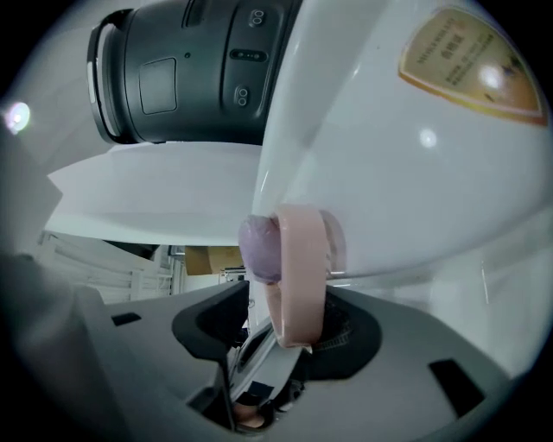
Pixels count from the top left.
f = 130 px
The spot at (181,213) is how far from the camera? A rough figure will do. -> ~0.22m
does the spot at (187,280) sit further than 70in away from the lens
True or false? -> true
